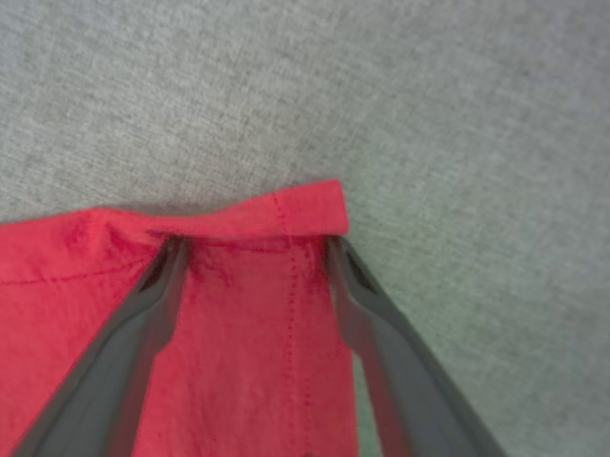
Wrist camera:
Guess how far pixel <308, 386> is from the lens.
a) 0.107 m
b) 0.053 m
a)
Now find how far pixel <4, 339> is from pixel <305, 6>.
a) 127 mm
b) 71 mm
a)
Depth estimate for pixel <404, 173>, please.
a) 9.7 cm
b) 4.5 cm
a)
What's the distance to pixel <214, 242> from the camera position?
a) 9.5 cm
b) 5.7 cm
a)
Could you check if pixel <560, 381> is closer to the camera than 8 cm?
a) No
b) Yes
a)
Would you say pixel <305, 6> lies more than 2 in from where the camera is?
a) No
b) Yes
b)
